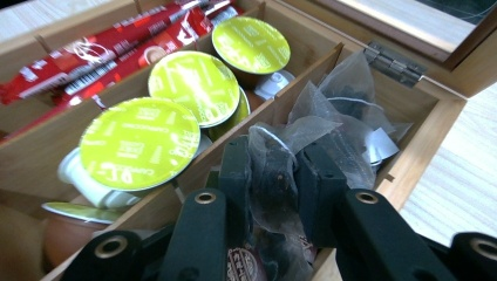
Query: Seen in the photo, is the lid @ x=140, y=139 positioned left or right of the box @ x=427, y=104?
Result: left
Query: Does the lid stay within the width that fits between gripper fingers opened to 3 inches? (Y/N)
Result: Y
